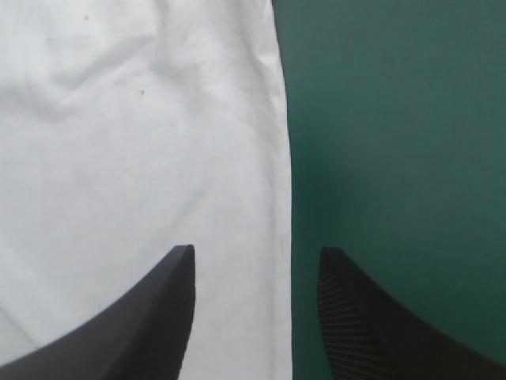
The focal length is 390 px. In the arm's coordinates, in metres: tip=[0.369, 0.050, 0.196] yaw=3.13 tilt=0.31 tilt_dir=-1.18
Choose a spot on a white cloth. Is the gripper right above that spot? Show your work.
White cloth: at (145, 134)
Where the gripper would land: (276, 212)
Error right in the picture ≈ -0.081 m
Error up in the picture ≈ 0.044 m
Picture right, in the arm's axes = (cos(yaw), sin(yaw)) = (cos(3.13), sin(3.13)) = (-1.000, 0.012)
Picture up, in the arm's axes = (-sin(yaw), cos(yaw)) = (-0.012, -1.000)
Move = error right × picture right + error up × picture up = -0.081 × (-1.000, 0.012) + 0.044 × (-0.012, -1.000) = (0.080, -0.045) m
Target = tip + move = (0.369, 0.050) + (0.080, -0.045) = (0.449, 0.005) m
Distance to move = √(0.080² + (-0.045)²) = 0.092 m
Lined up (within 0.02 m)? 0.092 ≥ 0.02, so no
